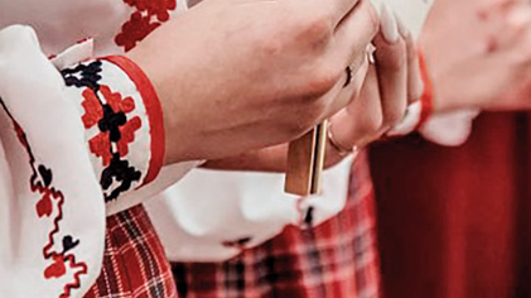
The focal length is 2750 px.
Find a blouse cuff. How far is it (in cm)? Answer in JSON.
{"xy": [119, 123], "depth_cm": 129.1}
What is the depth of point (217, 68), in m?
1.321
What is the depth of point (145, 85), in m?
1.305
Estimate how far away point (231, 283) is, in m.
1.695
